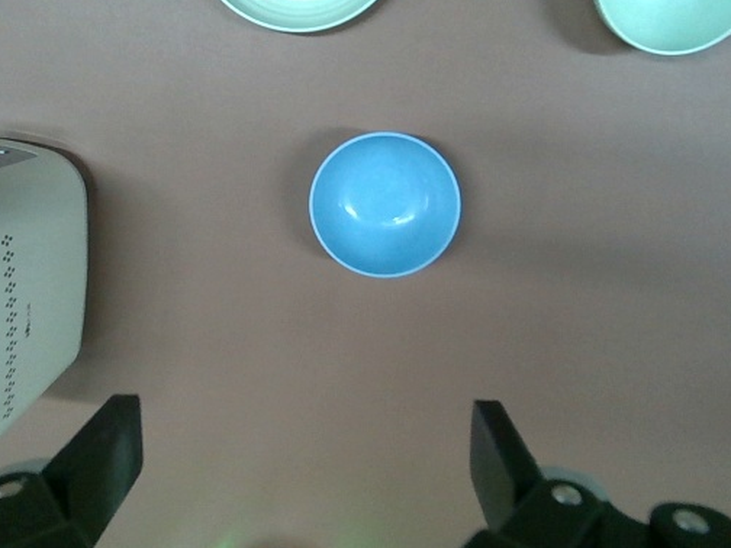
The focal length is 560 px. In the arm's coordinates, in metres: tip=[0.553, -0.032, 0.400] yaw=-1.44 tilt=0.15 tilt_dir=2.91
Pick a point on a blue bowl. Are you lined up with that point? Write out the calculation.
Blue bowl: at (385, 205)
Going straight down, the gripper lands at: (353, 188)
Offset right in the image ≈ 0.031 m
Offset up in the image ≈ -0.017 m
Image right, in the arm's axes = (cos(yaw), sin(yaw)) = (cos(-1.44), sin(-1.44)) = (0.130, -0.991)
Image up, in the arm's axes = (-sin(yaw), cos(yaw)) = (0.991, 0.130)
Move = offset right × image right + offset up × image up = 0.031 × (0.130, -0.991) + (-0.017) × (0.991, 0.130) = (-0.013, -0.033) m
Goal = tip + move = (0.553, -0.032) + (-0.013, -0.033) = (0.540, -0.065) m
Distance to move = √((-0.013)² + (-0.033)²) = 0.035 m
Lined up (within 0.02 m)? 0.035 ≥ 0.02, so no
